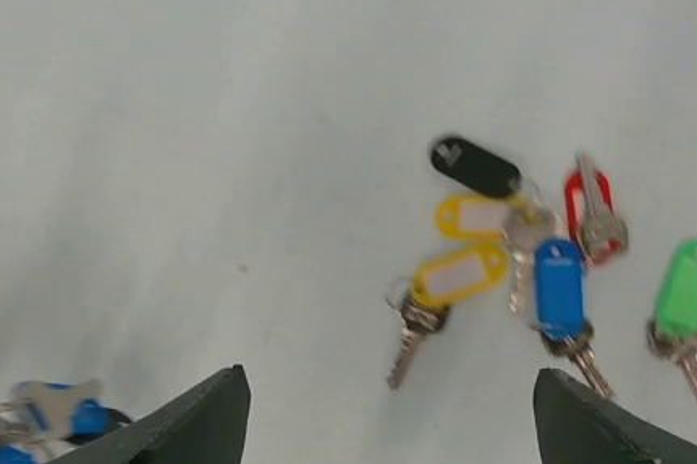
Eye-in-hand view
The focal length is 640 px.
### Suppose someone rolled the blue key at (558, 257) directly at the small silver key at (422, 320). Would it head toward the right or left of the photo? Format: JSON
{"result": "left"}

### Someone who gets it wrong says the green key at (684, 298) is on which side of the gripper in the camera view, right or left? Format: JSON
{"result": "left"}

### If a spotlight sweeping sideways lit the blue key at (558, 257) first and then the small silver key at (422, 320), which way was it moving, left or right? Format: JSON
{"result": "left"}

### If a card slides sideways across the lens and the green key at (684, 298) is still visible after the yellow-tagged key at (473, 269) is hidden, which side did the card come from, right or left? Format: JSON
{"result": "left"}

